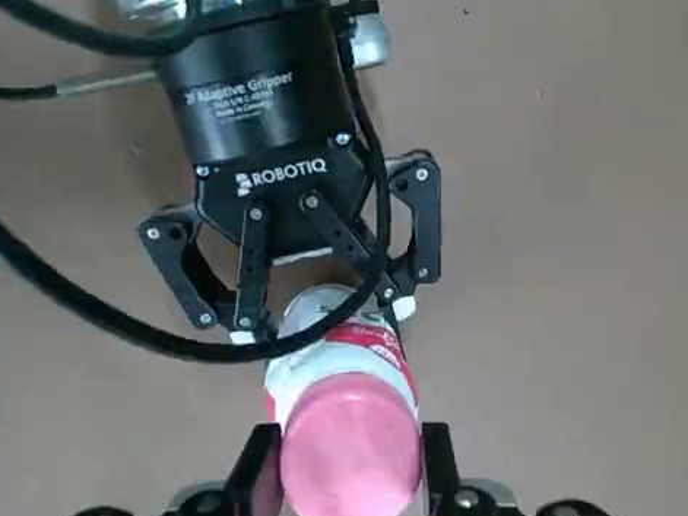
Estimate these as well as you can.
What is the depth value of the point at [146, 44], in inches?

~7.7in

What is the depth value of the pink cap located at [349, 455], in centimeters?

~16.0cm

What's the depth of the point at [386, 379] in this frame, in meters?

~0.180m

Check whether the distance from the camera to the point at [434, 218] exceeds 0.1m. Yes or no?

yes

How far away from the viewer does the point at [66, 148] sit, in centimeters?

~33.7cm

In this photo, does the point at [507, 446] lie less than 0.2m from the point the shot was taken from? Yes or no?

no

